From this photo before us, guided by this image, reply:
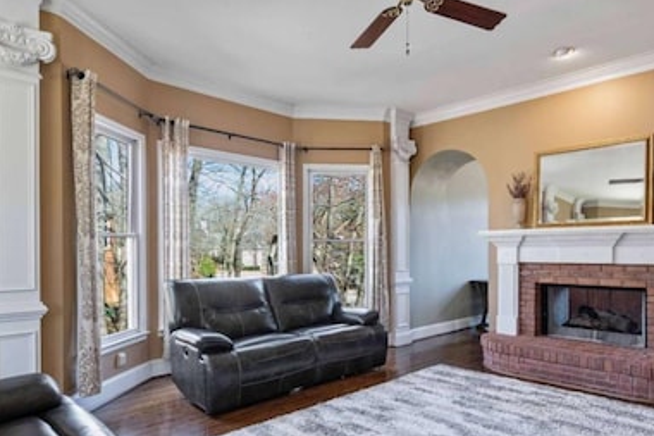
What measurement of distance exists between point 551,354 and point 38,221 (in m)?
4.20

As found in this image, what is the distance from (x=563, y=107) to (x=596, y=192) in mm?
948

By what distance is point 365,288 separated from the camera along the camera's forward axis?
5.87 m

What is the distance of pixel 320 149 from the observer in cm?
591

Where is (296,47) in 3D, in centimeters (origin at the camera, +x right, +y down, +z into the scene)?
(-24, -142, 427)

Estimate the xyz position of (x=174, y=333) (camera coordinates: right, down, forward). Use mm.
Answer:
(-1263, 979, 3999)

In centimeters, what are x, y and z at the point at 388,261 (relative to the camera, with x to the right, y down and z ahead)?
(77, 55, 585)

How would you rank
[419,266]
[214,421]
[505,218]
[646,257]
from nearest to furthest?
[214,421], [646,257], [505,218], [419,266]

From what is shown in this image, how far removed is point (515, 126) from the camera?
17.2 ft

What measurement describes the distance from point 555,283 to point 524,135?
63.7 inches

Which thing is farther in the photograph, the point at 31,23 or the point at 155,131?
the point at 155,131

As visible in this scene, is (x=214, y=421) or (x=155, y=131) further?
(x=155, y=131)

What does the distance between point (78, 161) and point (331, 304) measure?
8.64 ft

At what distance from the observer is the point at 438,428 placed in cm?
302

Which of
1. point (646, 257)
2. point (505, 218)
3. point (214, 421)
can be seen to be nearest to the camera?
point (214, 421)

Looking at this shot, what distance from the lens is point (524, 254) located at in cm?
495

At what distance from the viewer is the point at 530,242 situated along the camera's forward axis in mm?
4874

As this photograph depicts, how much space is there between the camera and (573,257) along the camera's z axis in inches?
180

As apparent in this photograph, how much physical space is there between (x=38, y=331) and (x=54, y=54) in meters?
1.82

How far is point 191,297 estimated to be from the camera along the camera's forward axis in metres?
4.24

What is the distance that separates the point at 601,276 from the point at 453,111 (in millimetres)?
2558

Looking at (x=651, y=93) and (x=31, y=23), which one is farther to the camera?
(x=651, y=93)

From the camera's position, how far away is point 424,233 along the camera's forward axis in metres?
6.36
